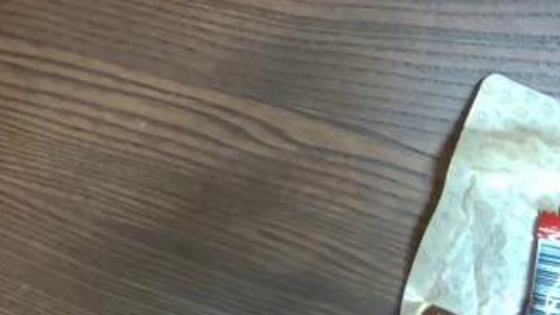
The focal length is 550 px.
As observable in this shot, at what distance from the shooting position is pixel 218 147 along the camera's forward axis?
257mm

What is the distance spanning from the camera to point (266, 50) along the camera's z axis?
0.830ft

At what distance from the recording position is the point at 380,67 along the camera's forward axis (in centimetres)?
24.5

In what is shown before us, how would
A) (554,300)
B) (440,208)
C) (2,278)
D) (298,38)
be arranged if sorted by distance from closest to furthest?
1. (554,300)
2. (440,208)
3. (298,38)
4. (2,278)

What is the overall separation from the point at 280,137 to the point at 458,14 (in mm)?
92

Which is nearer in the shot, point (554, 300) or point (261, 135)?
point (554, 300)

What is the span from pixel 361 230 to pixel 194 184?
0.263ft

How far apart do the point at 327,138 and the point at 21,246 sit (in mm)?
164

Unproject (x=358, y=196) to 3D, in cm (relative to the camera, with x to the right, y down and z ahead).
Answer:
(3.5, 1.8, 24.8)

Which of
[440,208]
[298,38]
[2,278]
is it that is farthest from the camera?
[2,278]

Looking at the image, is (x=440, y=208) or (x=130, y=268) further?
(x=130, y=268)

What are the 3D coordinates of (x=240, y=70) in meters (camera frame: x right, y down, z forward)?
(-0.018, -0.039, 0.255)

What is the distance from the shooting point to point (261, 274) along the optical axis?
255 millimetres

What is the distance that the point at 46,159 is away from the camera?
0.271 m

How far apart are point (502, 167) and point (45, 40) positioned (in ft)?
0.712

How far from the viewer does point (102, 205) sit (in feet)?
0.876

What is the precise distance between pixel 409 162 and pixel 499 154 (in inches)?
1.47

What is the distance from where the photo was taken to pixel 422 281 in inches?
9.23

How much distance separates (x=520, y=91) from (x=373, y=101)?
60 mm

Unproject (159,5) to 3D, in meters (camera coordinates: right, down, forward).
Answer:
(-0.056, -0.070, 0.260)

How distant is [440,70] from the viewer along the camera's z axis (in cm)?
24.2

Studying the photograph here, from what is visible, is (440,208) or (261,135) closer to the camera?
(440,208)

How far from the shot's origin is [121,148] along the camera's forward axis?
265 millimetres
